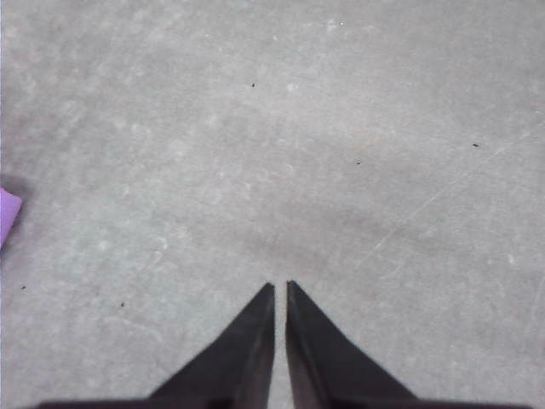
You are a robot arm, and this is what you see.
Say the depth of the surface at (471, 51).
41.0 cm
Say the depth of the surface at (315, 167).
36.3 cm
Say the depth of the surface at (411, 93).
39.2 cm
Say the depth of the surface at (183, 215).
34.5 cm
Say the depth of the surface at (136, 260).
33.1 cm
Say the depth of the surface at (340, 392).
6.8 cm
